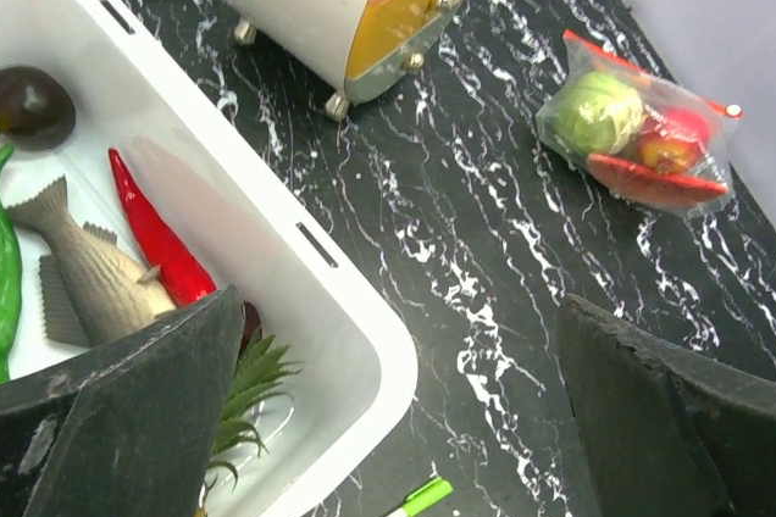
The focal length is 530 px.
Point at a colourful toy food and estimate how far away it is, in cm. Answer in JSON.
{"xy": [26, 104], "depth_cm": 39.4}
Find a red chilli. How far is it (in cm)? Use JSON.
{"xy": [187, 281], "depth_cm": 37.9}
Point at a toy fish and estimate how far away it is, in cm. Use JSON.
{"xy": [105, 295], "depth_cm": 37.0}
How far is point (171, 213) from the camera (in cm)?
41.5
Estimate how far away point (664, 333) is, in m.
0.570
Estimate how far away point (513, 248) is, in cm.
55.5
